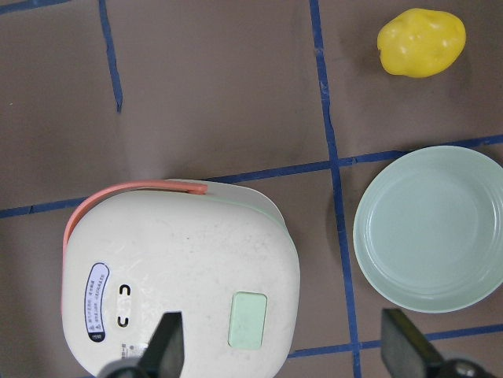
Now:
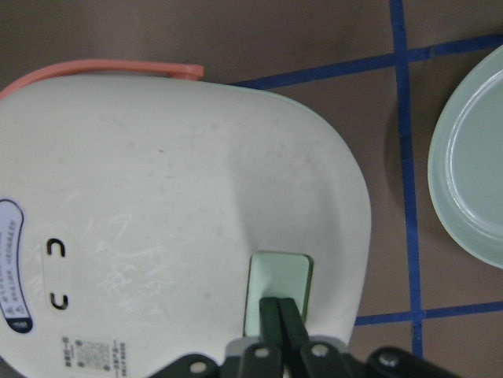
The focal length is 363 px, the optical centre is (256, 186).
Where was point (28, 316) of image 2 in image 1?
[103, 331]
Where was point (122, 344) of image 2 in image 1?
hidden
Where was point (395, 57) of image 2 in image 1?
[330, 163]
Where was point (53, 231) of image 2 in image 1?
[124, 280]
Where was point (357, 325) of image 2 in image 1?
[311, 355]
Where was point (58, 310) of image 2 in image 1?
[121, 327]
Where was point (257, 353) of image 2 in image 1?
on the gripper
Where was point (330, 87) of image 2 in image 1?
[288, 181]
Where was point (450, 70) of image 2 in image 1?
[367, 172]
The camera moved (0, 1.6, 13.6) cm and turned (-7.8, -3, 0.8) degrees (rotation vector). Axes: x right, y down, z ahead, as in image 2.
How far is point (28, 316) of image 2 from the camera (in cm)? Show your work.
In image 1: (103, 331)
Lens distortion: small
With the camera's turn undone = (103, 331) rotated by (7.8, 3, -0.8) degrees = (132, 276)
Disparity in x = 132 - 28 = 104 px
Pixels from centre = 132 - 256 = -124 px
Depth = (focal length * move right - pixels from centre * move ahead) / disparity = (363 * 0 - (-124) * 13.6) / 104 = (0 - (-1686.4)) / 104 = 1686.4 / 104 = 16.2 cm
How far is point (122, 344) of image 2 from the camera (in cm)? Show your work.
In image 1: hidden, so can't triangulate
Estimated depth: about 16.1 cm
